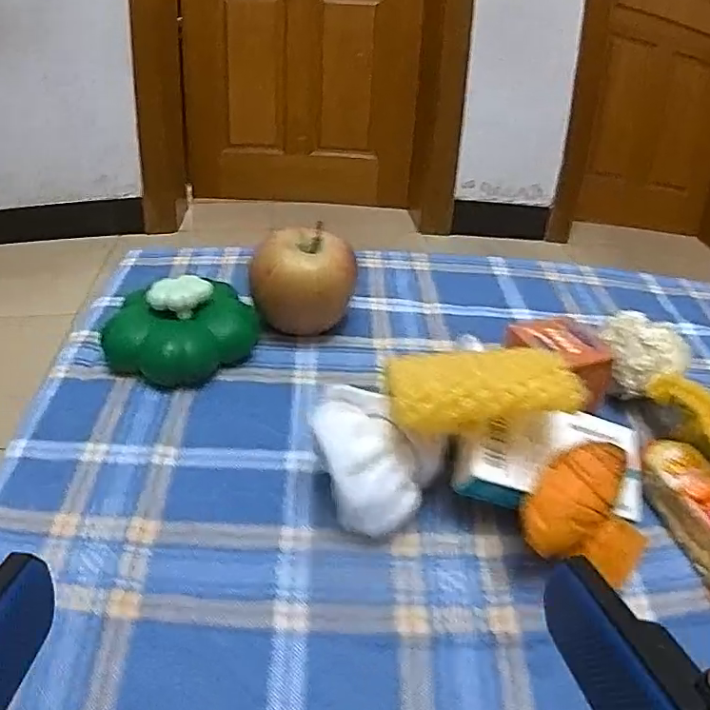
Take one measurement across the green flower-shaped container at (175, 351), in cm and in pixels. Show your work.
Actual span ≈ 9.3 cm
Opposite edges: (101, 342), (260, 328)
Span in the image = √((260 − 101)² + (342 − 328)²) = 160 px
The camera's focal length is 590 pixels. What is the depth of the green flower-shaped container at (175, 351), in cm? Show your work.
Depth = focal length × actual span ÷ span in the image = 590 × 9.3 ÷ 160 = 34.3 cm
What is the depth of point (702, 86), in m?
1.618
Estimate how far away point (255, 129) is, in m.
1.840
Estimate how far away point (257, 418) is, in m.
0.303
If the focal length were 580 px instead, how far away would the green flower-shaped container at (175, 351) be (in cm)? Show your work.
Depth = focal length × actual span ÷ span in the image = 580 × 9.3 ÷ 160 = 33.7 cm
